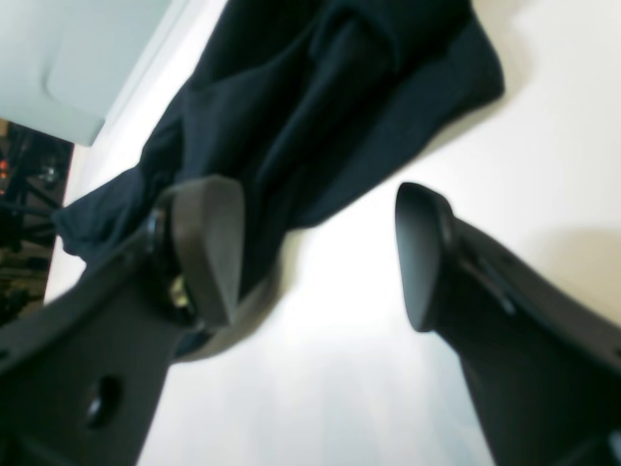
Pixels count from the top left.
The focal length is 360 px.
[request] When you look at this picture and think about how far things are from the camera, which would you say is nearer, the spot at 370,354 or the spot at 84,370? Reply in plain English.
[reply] the spot at 84,370
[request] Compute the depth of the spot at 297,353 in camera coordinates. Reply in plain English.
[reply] Depth: 7.2 inches.
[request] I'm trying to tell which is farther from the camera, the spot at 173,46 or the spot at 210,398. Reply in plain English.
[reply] Probably the spot at 173,46.
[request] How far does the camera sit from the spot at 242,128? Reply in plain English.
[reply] It's 8.9 inches away.
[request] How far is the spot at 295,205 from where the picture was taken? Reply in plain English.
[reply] I'd say 8.2 inches.
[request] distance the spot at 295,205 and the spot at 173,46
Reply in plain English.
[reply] 15.9 inches or so.
